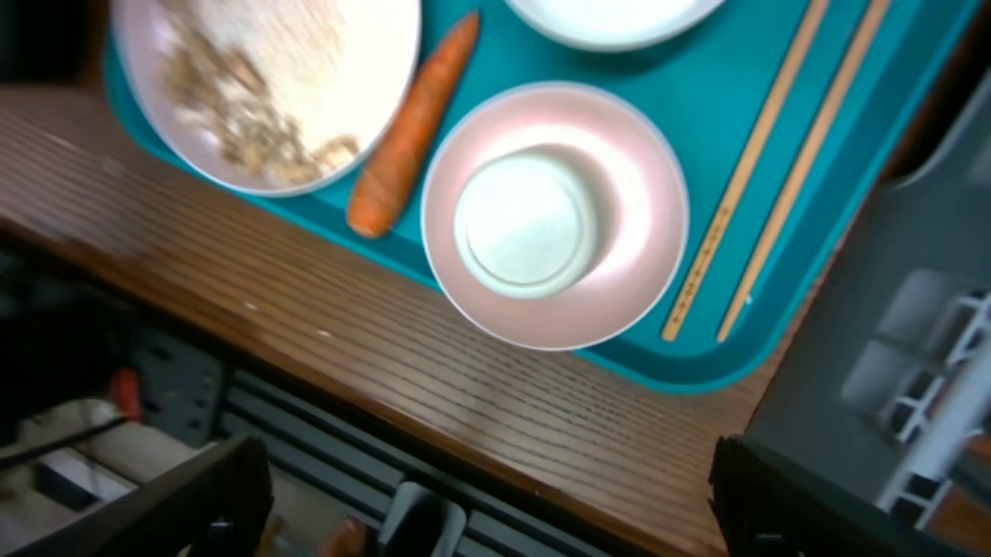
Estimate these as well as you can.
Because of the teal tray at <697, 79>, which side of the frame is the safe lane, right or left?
left
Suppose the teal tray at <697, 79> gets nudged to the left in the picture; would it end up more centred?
yes
